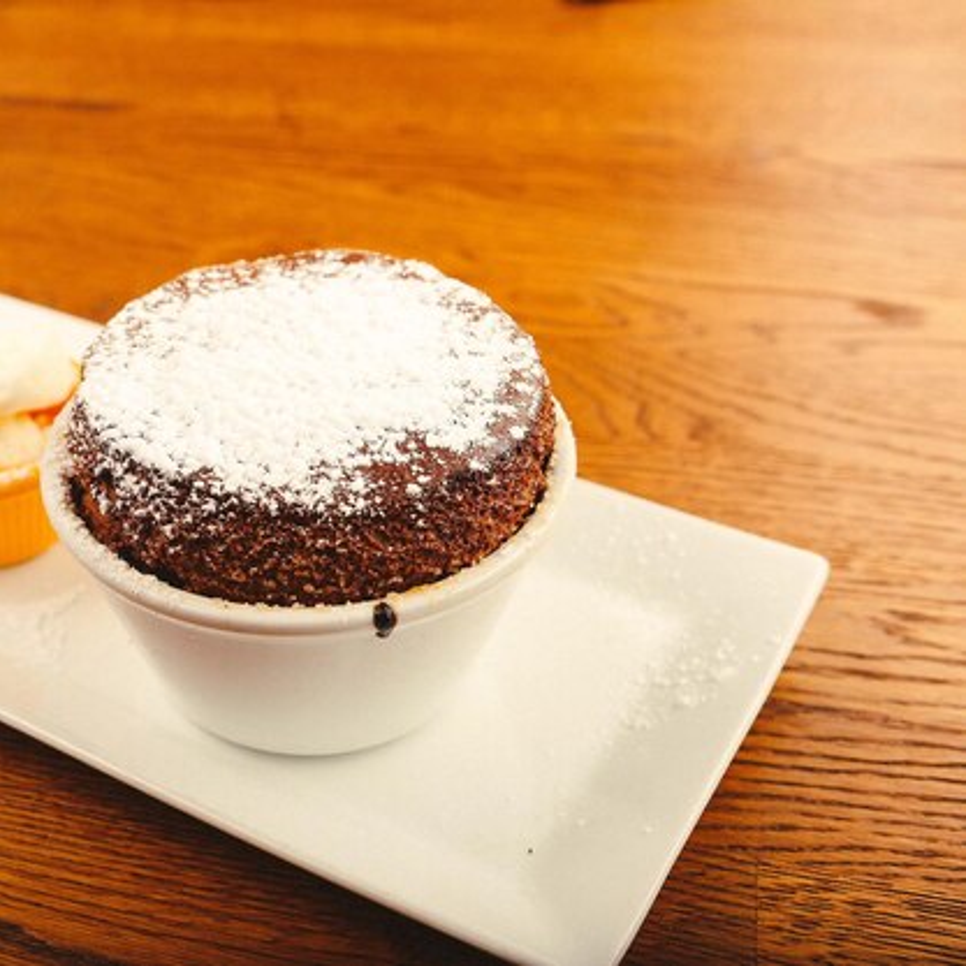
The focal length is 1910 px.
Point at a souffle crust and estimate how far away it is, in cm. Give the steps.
Position in the image: (306, 427)
Edges: (56, 445), (552, 413)
Size in the image = sqrt((552 - 56)^2 + (445 - 413)^2) = 497 px
True size: about 9.3 cm
Depth = focal length * true size / size in the image = 1910 * 9.3 / 497 = 35.7 cm
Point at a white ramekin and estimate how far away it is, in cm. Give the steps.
Position in the image: (309, 642)
Edges: (137, 638), (489, 628)
Size in the image = sqrt((489 - 137)^2 + (638 - 628)^2) = 352 px
True size: about 6.6 cm
Depth = focal length * true size / size in the image = 1910 * 6.6 / 352 = 35.8 cm
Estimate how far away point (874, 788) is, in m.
0.38
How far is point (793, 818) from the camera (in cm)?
37.0
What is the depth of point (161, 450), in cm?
35.5
